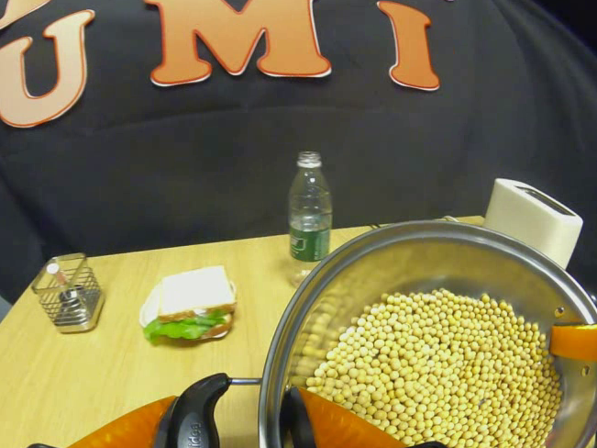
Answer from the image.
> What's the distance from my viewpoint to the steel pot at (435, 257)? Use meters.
0.221 meters
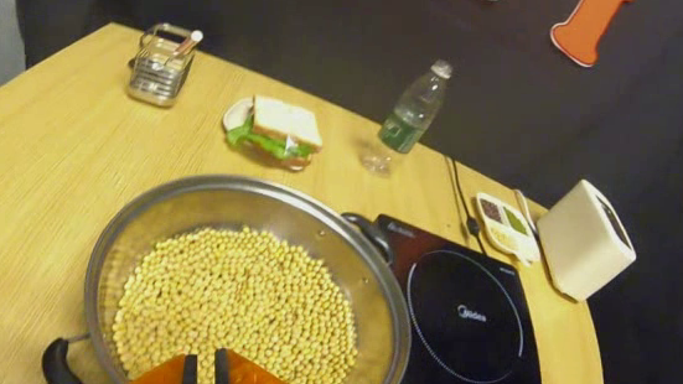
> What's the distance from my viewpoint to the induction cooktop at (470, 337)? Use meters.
0.410 meters
